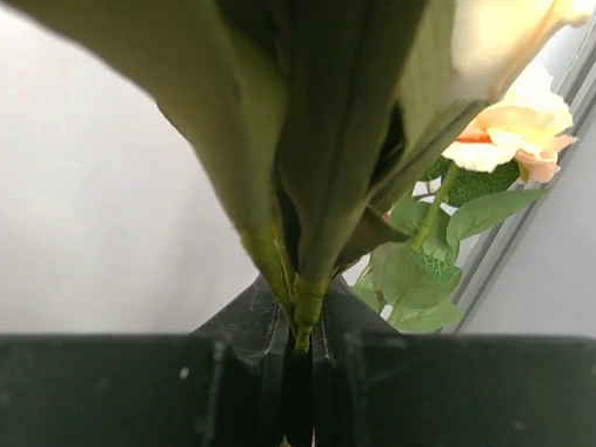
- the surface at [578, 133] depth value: 44.4 cm
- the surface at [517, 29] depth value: 7.1 cm
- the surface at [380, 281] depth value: 24.3 cm
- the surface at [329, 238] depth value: 7.7 cm
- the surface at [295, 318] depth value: 8.9 cm
